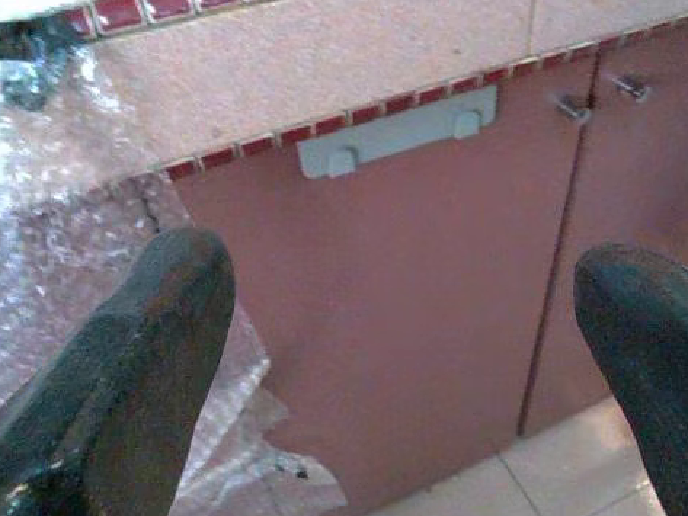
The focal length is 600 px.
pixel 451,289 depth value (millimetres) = 552
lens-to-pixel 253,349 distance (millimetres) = 412
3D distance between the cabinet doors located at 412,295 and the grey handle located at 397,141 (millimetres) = 174
